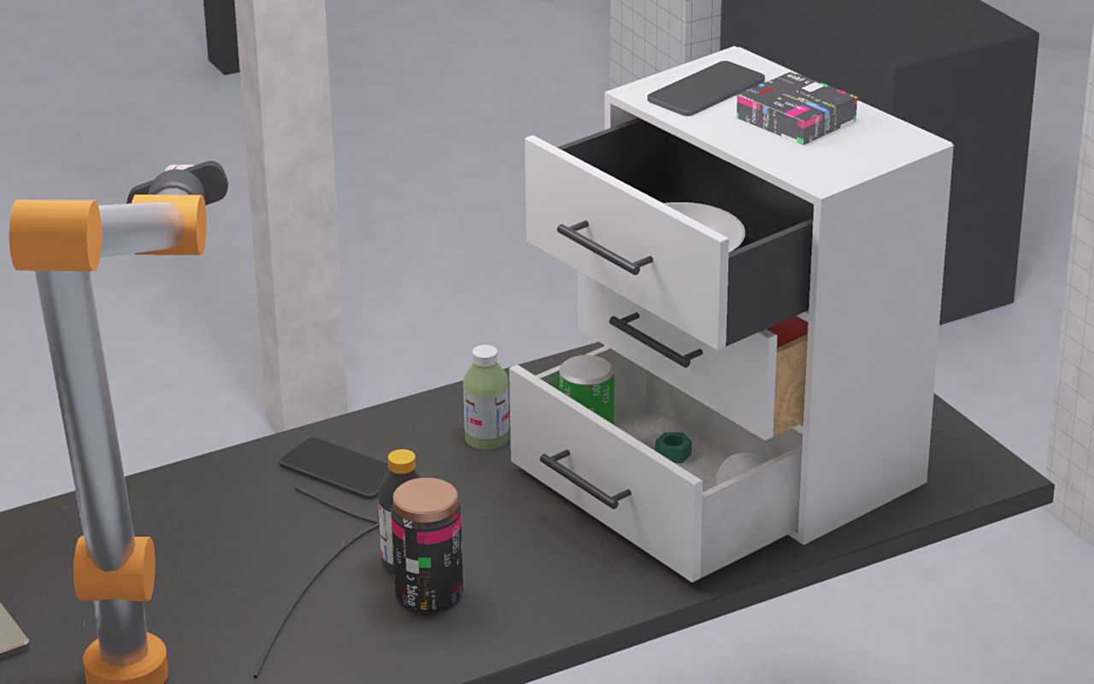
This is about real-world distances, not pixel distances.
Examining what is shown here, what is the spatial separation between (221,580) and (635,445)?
0.498 meters

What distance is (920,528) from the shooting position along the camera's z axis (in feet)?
9.807

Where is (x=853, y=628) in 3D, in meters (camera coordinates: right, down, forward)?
(0.493, 0.461, 4.091)

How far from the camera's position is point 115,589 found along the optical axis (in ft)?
8.710

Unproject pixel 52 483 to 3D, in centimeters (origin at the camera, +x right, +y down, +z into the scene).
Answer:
(-87.0, 24.9, 448.0)

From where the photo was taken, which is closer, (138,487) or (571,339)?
(138,487)

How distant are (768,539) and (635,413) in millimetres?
319

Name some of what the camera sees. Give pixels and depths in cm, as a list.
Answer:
- bottle (485, 400): 311.0 cm
- box (796, 108): 286.4 cm

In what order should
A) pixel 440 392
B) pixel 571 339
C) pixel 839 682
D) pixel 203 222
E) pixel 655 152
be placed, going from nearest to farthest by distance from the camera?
pixel 203 222 → pixel 655 152 → pixel 440 392 → pixel 839 682 → pixel 571 339

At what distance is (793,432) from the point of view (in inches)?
117.56

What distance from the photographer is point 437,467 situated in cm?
311.1

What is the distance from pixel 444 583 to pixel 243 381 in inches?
78.80

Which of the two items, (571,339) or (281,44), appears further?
(571,339)

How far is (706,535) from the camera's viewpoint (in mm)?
2865

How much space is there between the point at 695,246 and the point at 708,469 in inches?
17.46

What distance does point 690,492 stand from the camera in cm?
282.3

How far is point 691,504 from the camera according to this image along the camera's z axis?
2.829 m

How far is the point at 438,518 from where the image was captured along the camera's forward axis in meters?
2.793
